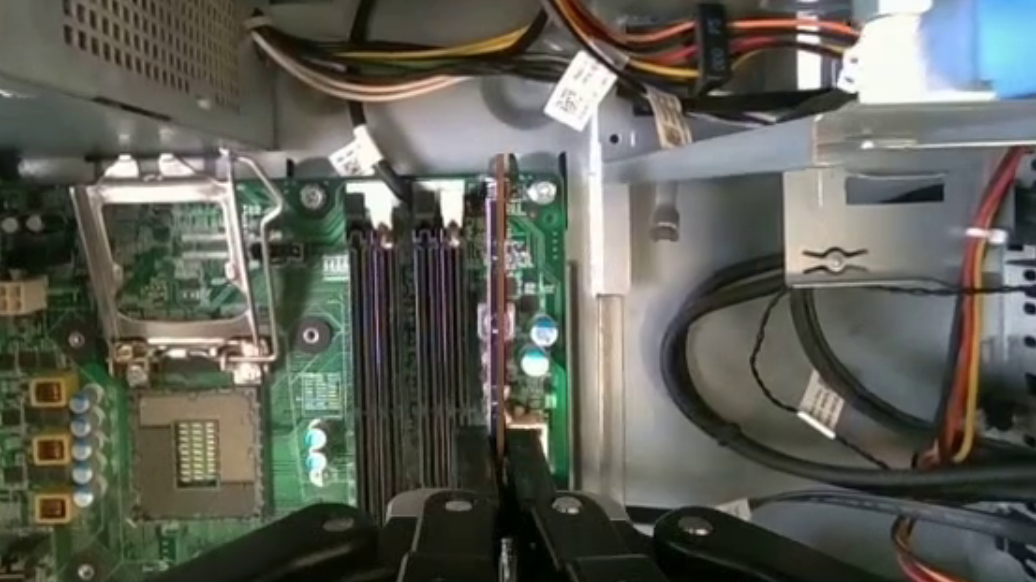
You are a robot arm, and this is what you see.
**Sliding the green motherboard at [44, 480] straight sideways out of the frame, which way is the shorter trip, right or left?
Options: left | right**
left

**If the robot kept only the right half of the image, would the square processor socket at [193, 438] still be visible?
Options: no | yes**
no

